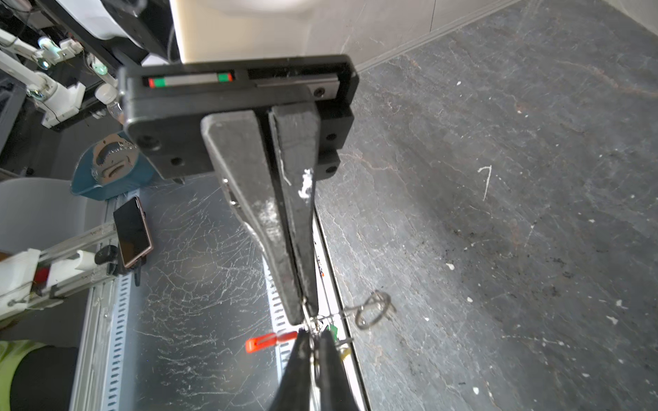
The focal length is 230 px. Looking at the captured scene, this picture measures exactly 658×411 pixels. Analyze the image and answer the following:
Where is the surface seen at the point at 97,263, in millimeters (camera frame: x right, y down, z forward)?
(-563, 131, 535)

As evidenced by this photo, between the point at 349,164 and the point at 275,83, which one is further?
the point at 349,164

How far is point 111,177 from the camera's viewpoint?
0.629m

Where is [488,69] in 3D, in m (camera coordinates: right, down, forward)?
(0.344, -0.278, 0.535)

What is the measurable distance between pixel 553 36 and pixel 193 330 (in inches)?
36.91

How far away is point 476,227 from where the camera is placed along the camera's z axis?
0.419 metres

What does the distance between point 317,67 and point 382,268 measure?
36.8 cm

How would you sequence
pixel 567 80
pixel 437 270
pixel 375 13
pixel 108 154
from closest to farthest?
pixel 437 270, pixel 567 80, pixel 375 13, pixel 108 154

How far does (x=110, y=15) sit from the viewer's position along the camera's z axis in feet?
0.516

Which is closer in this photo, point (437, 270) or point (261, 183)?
point (261, 183)

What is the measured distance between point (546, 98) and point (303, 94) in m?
0.590

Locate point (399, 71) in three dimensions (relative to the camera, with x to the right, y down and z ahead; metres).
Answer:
(0.171, -0.306, 0.586)

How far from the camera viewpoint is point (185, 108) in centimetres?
8.5

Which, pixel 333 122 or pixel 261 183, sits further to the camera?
pixel 333 122

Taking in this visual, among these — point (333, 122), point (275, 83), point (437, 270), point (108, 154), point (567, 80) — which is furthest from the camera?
point (108, 154)

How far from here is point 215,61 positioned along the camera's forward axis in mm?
99

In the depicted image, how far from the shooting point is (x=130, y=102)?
0.265ft

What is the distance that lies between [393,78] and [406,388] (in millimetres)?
592

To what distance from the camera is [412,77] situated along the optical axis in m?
0.572

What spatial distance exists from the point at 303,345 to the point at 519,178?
1.646 ft

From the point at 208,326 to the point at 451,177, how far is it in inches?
21.29

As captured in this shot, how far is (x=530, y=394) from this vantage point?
33.0 centimetres

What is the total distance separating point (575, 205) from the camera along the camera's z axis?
0.402 m
